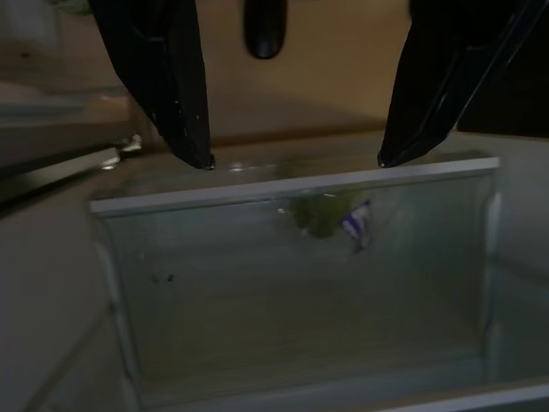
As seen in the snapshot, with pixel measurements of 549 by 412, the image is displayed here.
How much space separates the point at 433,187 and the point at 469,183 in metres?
0.042

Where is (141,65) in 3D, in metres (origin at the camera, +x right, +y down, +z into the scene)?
(-0.025, -0.026, 0.069)

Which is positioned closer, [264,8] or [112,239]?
[112,239]

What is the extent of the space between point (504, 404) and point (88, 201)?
382 mm

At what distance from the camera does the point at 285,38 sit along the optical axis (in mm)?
672

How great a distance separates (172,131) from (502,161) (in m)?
0.444

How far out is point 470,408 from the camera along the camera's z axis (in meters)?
0.238

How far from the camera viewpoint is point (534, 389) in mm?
230

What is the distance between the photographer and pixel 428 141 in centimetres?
9.0

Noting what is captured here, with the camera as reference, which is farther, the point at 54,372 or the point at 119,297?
the point at 119,297

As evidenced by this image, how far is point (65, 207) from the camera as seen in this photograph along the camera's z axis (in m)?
0.330

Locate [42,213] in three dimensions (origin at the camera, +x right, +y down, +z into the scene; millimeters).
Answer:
(-182, 6, 291)

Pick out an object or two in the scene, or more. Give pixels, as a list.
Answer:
- clear drawer [295,283]

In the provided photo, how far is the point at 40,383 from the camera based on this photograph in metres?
0.254

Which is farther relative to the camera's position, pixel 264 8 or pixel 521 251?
pixel 264 8

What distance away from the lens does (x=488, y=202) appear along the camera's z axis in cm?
44.4

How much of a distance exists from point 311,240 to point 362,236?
0.083 m

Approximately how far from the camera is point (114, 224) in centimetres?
40.2
